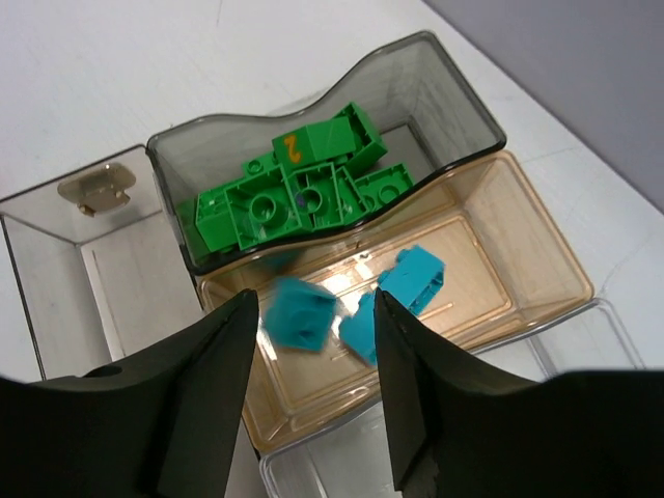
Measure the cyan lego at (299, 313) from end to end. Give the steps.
Actual size ≈ 3.7 cm
Edge pixels: (288, 347), (310, 284)
Size in pixels = √((310 - 288)² + (347 - 284)²) = 67 px
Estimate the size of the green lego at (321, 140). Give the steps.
Actual size ≈ 4.3 cm
Edge pixels: (276, 154), (352, 132)
Size in pixels = √((352 - 276)² + (154 - 132)²) = 79 px
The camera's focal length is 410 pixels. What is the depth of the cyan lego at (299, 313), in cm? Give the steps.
Depth = focal length × actual size / size in pixels = 410 × 3.7 / 67 = 22.6 cm
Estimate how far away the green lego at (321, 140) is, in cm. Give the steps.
Depth = focal length × actual size / size in pixels = 410 × 4.3 / 79 = 22.3 cm
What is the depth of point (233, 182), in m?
0.195
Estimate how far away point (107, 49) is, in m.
0.294
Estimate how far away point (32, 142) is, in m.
0.275
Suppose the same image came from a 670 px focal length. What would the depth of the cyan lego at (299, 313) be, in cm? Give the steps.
Depth = focal length × actual size / size in pixels = 670 × 3.7 / 67 = 37.0 cm
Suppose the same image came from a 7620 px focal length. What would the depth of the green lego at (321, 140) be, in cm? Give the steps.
Depth = focal length × actual size / size in pixels = 7620 × 4.3 / 79 = 414.8 cm
